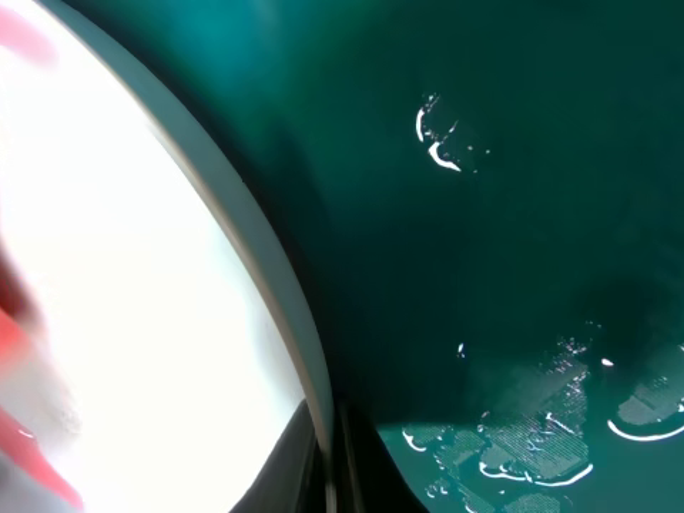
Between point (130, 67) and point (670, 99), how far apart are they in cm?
8.9

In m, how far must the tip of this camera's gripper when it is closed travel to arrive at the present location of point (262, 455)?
0.032

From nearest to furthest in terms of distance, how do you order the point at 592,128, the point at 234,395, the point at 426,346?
the point at 592,128 → the point at 426,346 → the point at 234,395

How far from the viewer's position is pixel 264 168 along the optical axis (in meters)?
0.084

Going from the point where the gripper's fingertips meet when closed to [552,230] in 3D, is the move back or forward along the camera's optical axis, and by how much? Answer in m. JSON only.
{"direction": "back", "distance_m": 0.023}

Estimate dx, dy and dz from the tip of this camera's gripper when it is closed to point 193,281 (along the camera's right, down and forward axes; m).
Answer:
(-0.031, -0.029, 0.008)

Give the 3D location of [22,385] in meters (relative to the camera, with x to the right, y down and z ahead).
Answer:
(-0.103, 0.042, 0.145)

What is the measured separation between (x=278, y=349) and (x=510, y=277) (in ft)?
0.166

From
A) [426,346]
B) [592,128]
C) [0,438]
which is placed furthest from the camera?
[0,438]

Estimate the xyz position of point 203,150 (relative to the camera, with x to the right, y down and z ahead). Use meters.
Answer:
(-0.027, -0.020, 0.087)

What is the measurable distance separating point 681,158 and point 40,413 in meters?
0.180

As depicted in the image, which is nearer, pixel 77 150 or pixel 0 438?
pixel 77 150

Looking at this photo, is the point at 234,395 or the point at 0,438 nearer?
the point at 234,395

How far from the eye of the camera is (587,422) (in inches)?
3.28

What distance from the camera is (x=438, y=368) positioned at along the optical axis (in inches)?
3.50

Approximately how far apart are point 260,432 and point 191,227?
53 mm

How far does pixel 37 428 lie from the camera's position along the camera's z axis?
151 millimetres

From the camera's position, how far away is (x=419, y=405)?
0.094 metres

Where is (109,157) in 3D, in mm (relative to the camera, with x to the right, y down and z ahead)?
(-50, -21, 97)

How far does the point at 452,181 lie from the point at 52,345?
124mm

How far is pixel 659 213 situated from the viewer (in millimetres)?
66

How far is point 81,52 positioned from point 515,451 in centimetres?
11.5

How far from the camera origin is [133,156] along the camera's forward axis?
0.310ft

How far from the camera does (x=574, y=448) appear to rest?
86mm

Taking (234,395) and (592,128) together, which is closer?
(592,128)

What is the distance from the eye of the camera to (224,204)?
0.089 metres

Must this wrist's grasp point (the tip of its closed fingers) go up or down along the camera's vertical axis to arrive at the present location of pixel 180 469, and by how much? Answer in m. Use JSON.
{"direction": "down", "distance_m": 0.028}
